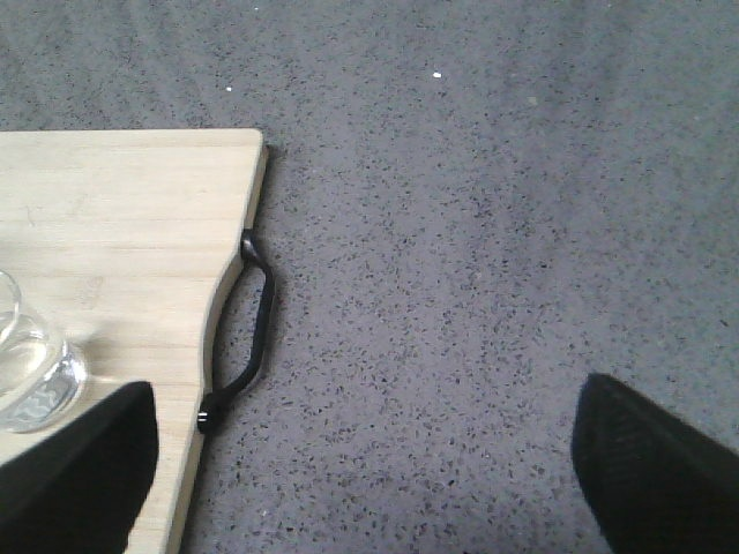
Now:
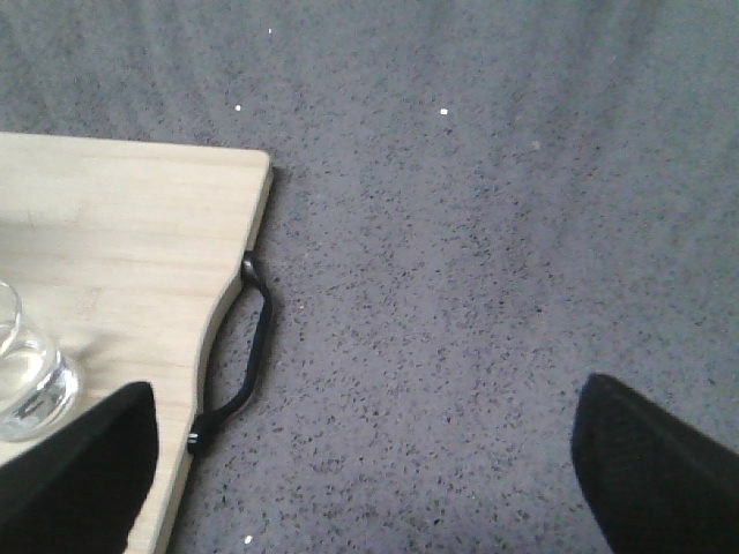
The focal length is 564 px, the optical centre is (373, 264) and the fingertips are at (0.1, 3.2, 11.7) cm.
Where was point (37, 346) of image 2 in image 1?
[41, 336]
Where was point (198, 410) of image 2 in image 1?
[206, 389]
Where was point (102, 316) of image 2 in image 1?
[105, 304]
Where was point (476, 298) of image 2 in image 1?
[479, 259]
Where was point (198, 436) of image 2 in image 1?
[207, 415]
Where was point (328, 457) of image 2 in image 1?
[339, 427]
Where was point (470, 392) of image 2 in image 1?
[478, 353]
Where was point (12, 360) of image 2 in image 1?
[16, 351]
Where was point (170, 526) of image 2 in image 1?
[186, 505]
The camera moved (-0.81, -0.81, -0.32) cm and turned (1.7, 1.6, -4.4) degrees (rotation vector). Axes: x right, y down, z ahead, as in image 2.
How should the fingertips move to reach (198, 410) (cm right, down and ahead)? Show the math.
Match in image 1: (206, 389)
Lens distortion: small
With the camera's turn undone = (206, 389) rotated by (-1.7, -1.6, 4.4) degrees = (178, 394)
Parallax in x = 178 - 198 = -20 px
Pixels from centre = 178 - 373 = -195 px
Depth = (focal length × move right - pixels from centre × move ahead) / parallax = (564 × (-0.81) - (-195) × (-0.32)) / (-20) = (-456.84 - 62.4) / (-20) = -519.24 / (-20) = 26.0 cm
Right of the camera = (x - centre x) × depth / focal length = (198 - 373) × 26.0 / 564 = -8.1 cm
Down from the camera = (y - centre y) × depth / focal length = (410 - 264) × 26.0 / 564 = 6.7 cm
Offset = (right, down, depth) - fingertips = (-8.1, 6.7, 26.0) - (0.1, 3.2, 11.7) = (-8.2, 3.5, 14.3) cm
Between the fingers? no
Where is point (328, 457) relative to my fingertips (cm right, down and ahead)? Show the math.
Match in image 1: (339, 427)
Lens distortion: small
With the camera's turn undone = (339, 427) rotated by (-1.7, -1.6, 4.4) degrees = (310, 442)
Parallax in x = 310 - 328 = -18 px
Pixels from centre = 310 - 373 = -63 px
Depth = (focal length × move right - pixels from centre × move ahead) / parallax = (564 × (-0.81) - (-63) × (-0.32)) / (-18) = (-456.84 - 20.16) / (-18) = -477 / (-18) = 26.5 cm
Right of the camera = (x - centre x) × depth / focal length = (328 - 373) × 26.5 / 564 = -2.1 cm
Down from the camera = (y - centre y) × depth / focal length = (457 - 264) × 26.5 / 564 = 9.1 cm
Offset = (right, down, depth) - fingertips = (-2.1, 9.1, 26.5) - (0.1, 3.2, 11.7) = (-2.2, 5.9, 14.8) cm
Between the fingers? no
